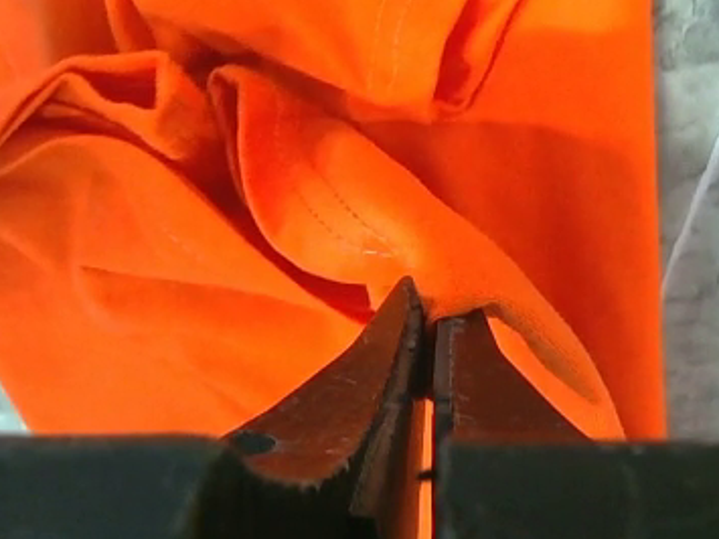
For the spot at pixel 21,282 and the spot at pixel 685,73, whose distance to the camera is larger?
spot at pixel 21,282
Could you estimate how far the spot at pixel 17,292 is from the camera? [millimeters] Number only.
236
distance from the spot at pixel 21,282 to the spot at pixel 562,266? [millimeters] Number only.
148
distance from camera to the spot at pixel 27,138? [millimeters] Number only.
196
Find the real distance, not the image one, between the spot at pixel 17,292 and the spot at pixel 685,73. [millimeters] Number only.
187
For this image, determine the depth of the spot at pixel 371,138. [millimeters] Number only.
186
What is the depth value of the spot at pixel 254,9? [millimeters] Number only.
180
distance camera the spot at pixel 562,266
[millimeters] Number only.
183
